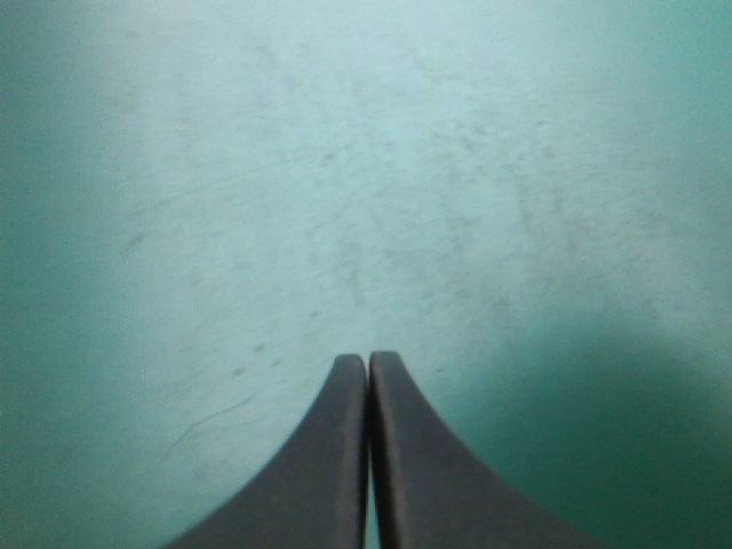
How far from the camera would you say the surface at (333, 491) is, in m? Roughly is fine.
approximately 0.07 m
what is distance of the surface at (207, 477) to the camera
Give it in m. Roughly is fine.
approximately 0.21 m
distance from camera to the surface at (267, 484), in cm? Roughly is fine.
approximately 7 cm
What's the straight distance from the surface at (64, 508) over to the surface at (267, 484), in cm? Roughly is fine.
approximately 17 cm
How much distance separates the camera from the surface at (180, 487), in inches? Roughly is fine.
approximately 8 in
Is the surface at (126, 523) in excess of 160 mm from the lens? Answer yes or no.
yes
